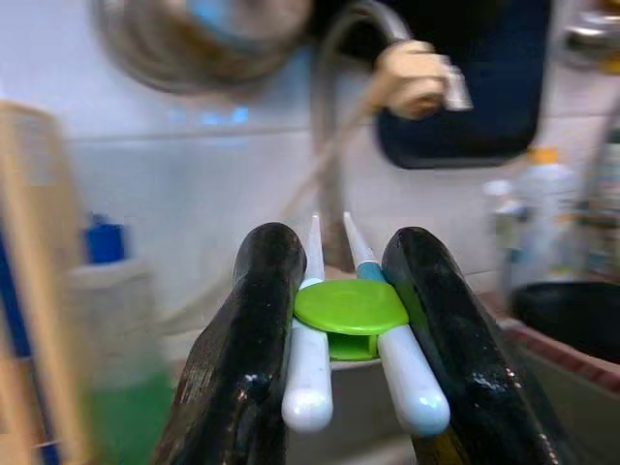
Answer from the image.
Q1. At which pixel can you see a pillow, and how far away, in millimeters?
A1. The camera can't see the pillow from here.

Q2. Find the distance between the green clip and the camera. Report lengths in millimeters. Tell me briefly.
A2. Depth: 82 millimetres.

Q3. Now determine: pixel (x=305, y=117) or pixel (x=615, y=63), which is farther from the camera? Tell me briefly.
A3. Pixel (x=615, y=63) is the farther one.

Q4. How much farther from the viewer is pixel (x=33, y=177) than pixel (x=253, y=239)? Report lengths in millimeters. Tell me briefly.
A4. I'd say 159 millimetres.

